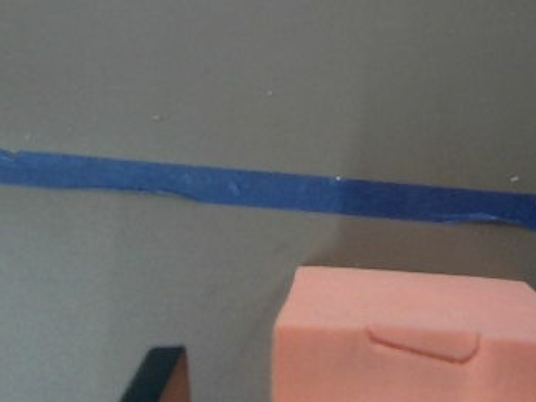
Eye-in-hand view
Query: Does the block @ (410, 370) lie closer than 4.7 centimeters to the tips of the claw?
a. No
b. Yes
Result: b
